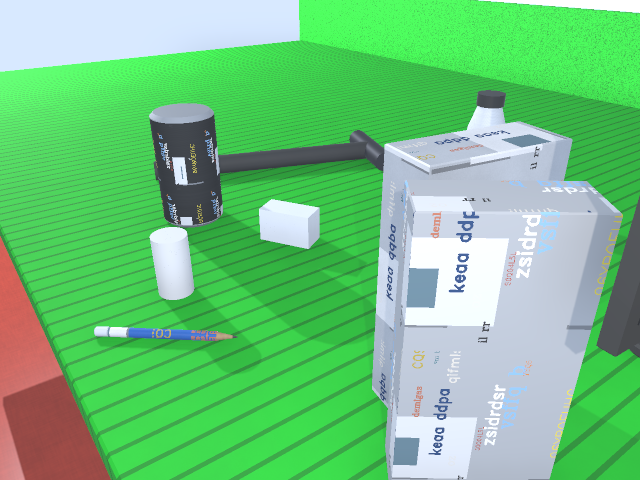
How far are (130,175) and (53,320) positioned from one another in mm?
332

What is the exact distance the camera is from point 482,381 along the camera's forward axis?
26.2 cm

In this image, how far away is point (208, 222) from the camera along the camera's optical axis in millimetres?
603

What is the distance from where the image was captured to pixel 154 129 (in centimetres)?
55.7

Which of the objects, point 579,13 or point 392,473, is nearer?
point 392,473

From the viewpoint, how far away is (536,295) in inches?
9.40

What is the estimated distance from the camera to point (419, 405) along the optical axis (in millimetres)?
270

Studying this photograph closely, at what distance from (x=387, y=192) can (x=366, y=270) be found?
0.222 meters

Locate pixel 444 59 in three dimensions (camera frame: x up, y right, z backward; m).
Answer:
(0.459, 0.317, -1.397)

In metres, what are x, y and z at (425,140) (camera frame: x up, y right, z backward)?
(0.055, 0.058, -0.301)

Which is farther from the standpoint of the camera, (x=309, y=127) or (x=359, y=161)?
(x=309, y=127)

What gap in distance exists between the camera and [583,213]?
221mm

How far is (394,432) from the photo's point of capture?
28.5cm

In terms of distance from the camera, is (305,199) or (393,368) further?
(305,199)

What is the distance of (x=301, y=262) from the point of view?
53.4 centimetres

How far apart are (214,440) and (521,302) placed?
0.678ft

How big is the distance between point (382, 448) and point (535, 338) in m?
0.132
